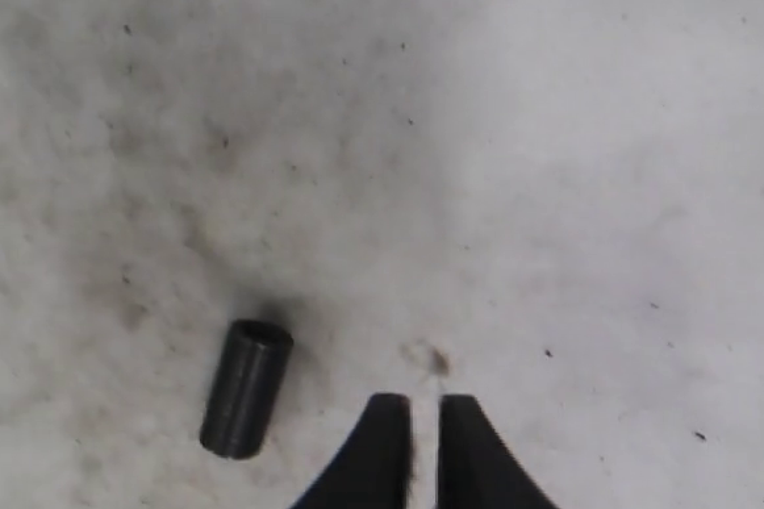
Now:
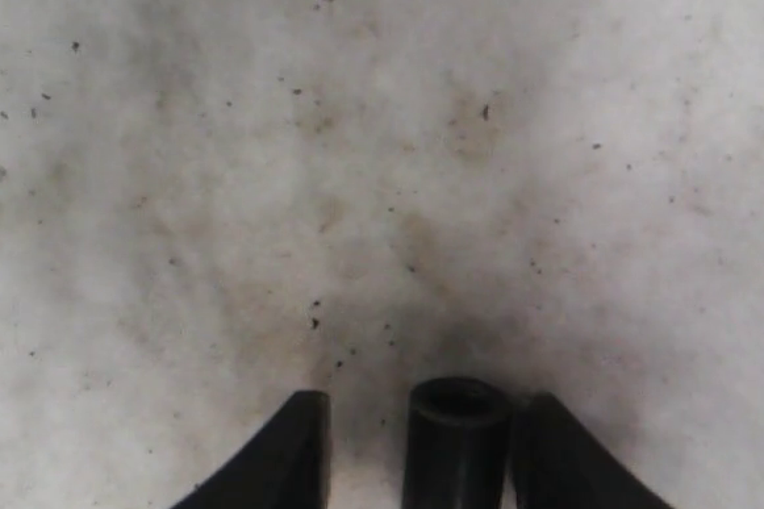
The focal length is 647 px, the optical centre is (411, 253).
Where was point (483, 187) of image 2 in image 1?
[233, 189]
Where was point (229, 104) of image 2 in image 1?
[67, 133]
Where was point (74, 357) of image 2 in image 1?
out of view
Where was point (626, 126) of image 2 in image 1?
[316, 153]
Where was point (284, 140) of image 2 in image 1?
[103, 157]
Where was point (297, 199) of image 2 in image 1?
[113, 196]
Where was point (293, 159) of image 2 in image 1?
[110, 170]
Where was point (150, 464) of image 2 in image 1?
[11, 386]
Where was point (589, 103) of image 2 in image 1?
[294, 138]
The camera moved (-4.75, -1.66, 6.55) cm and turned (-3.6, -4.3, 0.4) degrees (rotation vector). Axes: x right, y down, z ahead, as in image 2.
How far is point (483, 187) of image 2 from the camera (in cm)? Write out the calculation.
Same point in image 1: (233, 189)
Lens distortion: small
Corrected for the turn = (233, 189) rotated by (3.6, 4.3, -0.4) degrees = (282, 150)
Parallax in x = 282 - 483 = -201 px
Pixels from centre = 282 - 411 = -129 px
Depth = (focal length * move right - pixels from centre * move ahead) / parallax = (647 * (-4.75) - (-129) * 6.55) / (-201) = (-3073.25 - (-844.95)) / (-201) = -2228.3 / (-201) = 11.1 cm
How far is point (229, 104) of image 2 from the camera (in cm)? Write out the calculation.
Same point in image 1: (67, 133)
Lens distortion: small
Corrected for the turn = (67, 133) rotated by (3.6, 4.3, -0.4) degrees = (122, 98)
Parallax in x = 122 - 229 = -107 px
Pixels from centre = 122 - 411 = -289 px
Depth = (focal length * move right - pixels from centre * move ahead) / parallax = (647 * (-4.75) - (-289) * 6.55) / (-107) = (-3073.25 - (-1892.95)) / (-107) = -1180.3 / (-107) = 11.0 cm
